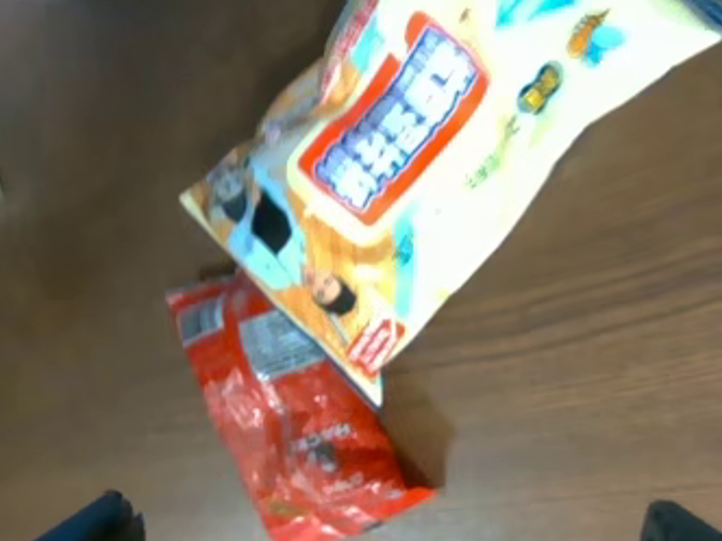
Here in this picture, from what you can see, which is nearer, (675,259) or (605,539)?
(675,259)

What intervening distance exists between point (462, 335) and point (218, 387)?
0.438 feet

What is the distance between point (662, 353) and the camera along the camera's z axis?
27.8 cm

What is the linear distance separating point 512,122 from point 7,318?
44.1 cm

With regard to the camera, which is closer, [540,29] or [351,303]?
[540,29]

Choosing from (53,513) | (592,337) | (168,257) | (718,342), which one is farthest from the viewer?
(53,513)

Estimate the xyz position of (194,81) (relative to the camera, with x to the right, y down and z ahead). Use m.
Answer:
(-0.088, -0.101, 0.380)

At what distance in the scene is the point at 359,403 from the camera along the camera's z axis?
355 millimetres

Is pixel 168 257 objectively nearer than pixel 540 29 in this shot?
No

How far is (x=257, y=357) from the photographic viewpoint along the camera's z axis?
0.354 m

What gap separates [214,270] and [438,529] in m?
0.188

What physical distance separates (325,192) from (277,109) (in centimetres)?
4.8

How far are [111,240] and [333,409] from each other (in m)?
0.197

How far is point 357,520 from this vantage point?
0.362 meters

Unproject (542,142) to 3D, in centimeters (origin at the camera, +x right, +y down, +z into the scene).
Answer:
(6.5, -4.6, 25.1)

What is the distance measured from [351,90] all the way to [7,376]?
0.426 meters

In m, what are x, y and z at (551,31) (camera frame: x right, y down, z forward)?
(0.065, -0.082, 0.240)

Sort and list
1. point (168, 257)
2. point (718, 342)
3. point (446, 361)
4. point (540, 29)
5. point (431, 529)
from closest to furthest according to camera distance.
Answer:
point (540, 29) → point (718, 342) → point (446, 361) → point (431, 529) → point (168, 257)

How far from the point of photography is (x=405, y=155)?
275 mm

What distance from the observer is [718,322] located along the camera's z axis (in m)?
0.264

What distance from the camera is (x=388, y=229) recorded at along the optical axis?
0.281 metres

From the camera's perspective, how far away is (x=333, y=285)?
286mm

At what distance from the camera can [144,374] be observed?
1.532ft
